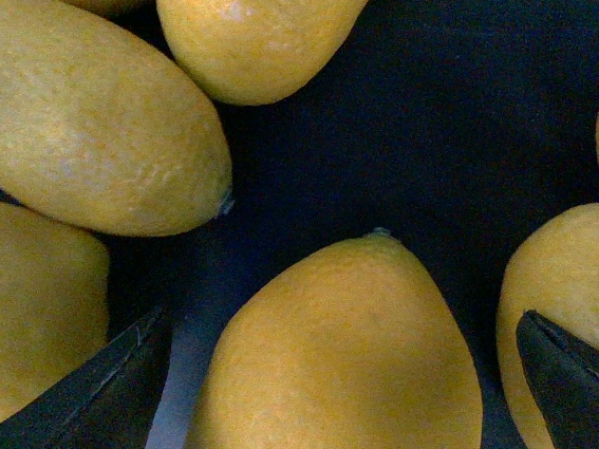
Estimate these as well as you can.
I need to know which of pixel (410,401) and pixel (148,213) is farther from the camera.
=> pixel (148,213)
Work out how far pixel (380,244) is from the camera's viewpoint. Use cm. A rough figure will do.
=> 10 centimetres
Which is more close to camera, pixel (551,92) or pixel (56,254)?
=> pixel (56,254)
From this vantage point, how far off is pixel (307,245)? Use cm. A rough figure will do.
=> 13 centimetres
